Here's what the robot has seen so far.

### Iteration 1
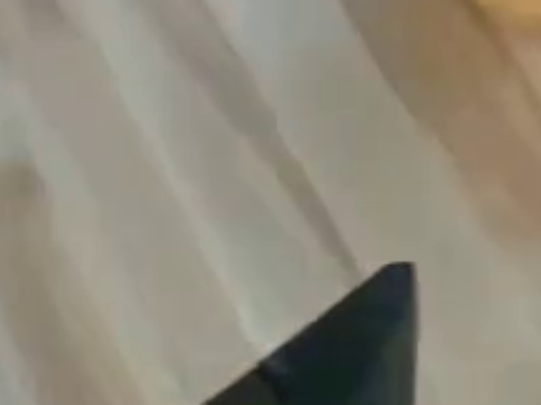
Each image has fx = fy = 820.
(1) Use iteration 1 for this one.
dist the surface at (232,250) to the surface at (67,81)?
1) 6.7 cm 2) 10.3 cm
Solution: 2

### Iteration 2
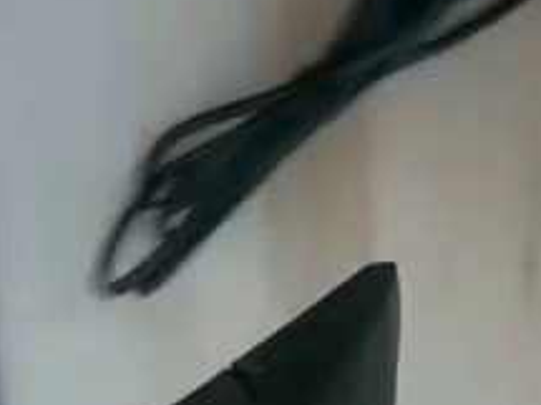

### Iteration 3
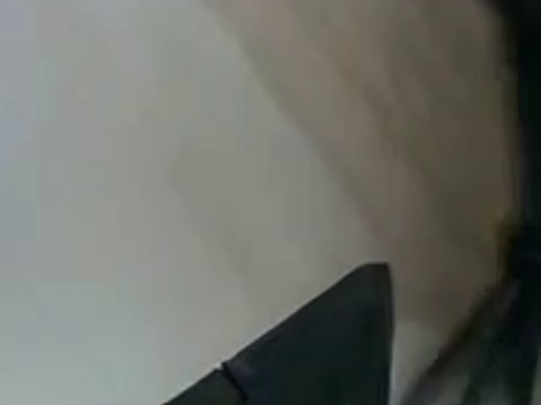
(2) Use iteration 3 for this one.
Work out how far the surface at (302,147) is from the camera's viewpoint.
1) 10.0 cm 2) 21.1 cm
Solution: 1
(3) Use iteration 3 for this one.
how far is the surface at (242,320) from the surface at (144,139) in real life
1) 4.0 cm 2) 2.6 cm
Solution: 2
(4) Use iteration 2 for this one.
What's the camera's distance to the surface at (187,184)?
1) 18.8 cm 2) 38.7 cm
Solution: 1
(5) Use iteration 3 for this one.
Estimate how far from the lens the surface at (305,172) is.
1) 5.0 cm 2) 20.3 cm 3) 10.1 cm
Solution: 3
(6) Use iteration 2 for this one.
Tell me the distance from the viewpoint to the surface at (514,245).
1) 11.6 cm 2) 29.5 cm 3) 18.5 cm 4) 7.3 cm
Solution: 3
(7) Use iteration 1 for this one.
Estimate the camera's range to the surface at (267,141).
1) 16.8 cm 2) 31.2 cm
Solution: 2
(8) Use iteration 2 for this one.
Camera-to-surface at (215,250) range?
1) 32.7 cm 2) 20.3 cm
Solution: 2
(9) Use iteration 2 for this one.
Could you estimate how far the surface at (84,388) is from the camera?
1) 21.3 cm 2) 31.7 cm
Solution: 1
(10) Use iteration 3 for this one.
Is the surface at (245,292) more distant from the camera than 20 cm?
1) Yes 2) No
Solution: 2
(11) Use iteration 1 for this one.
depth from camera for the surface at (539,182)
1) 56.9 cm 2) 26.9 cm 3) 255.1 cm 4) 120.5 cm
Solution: 2
